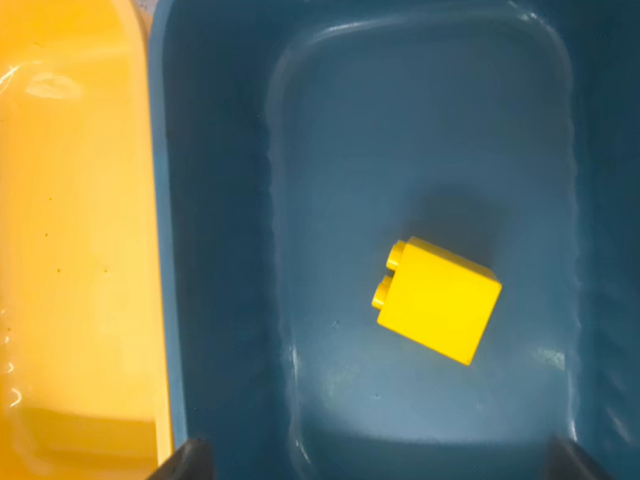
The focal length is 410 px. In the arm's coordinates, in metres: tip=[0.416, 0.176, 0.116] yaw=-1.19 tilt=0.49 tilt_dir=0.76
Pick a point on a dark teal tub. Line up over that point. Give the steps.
Dark teal tub: pixel (427, 39)
Where the gripper would land: (415, 339)
Offset right in the image ≈ 0.006 m
Offset up in the image ≈ 0.127 m
Image right, in the arm's axes = (cos(yaw), sin(yaw)) = (cos(-1.19), sin(-1.19)) = (0.372, -0.928)
Image up, in the arm's axes = (-sin(yaw), cos(yaw)) = (0.928, 0.372)
Move = offset right * image right + offset up * image up = 0.006 * (0.372, -0.928) + 0.127 * (0.928, 0.372) = (0.120, 0.042) m
New position = tip + move = (0.416, 0.176) + (0.120, 0.042) = (0.536, 0.218) m
Distance to move = sqrt(0.120^2 + 0.042^2) = 0.127 m
Lined up to begin with (within 0.02 m)? 0.127 >= 0.02, so no
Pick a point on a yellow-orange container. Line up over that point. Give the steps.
Yellow-orange container: pixel (0, 429)
Where the gripper would land: (415, 339)
Offset right in the image ≈ -0.229 m
Offset up in the image ≈ -0.056 m
Image right, in the arm's axes = (cos(yaw), sin(yaw)) = (cos(-1.19), sin(-1.19)) = (0.372, -0.928)
Image up, in the arm's axes = (-sin(yaw), cos(yaw)) = (0.928, 0.372)
Move = offset right * image right + offset up * image up = -0.229 * (0.372, -0.928) + (-0.056) * (0.928, 0.372) = (-0.137, 0.192) m
New position = tip + move = (0.416, 0.176) + (-0.137, 0.192) = (0.279, 0.368) m
Distance to move = sqrt((-0.137)^2 + 0.192^2) = 0.236 m
Lined up to begin with (within 0.02 m)? 0.236 >= 0.02, so no
